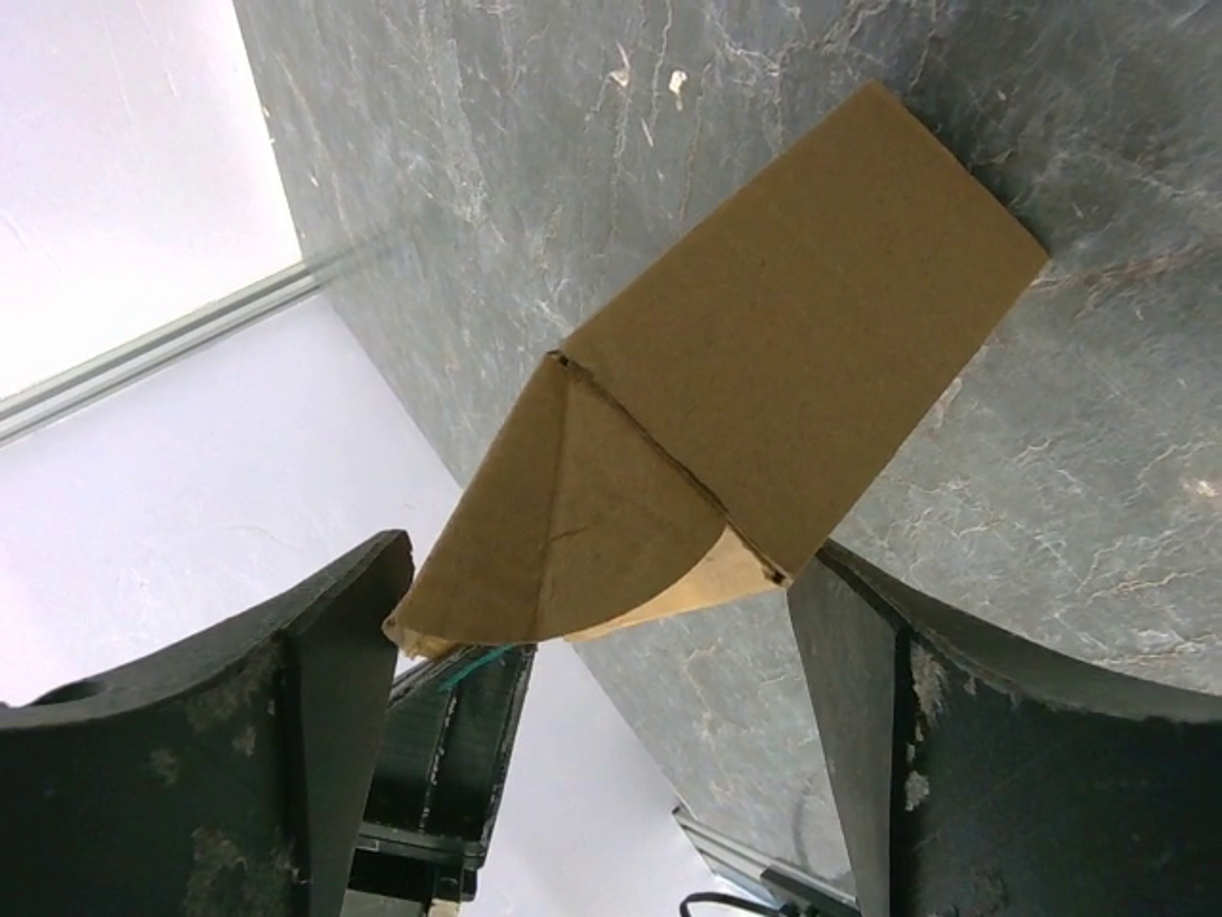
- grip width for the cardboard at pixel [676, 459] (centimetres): 5
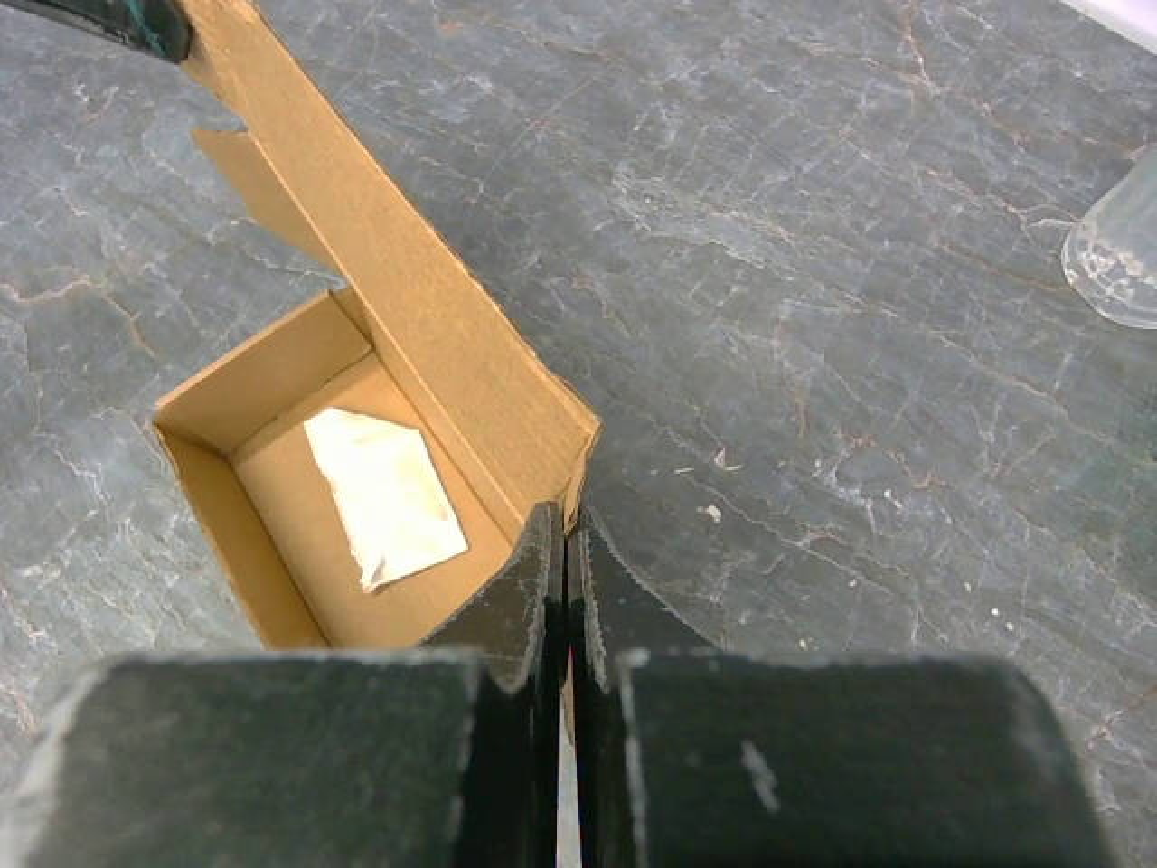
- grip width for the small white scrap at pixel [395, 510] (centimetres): 5
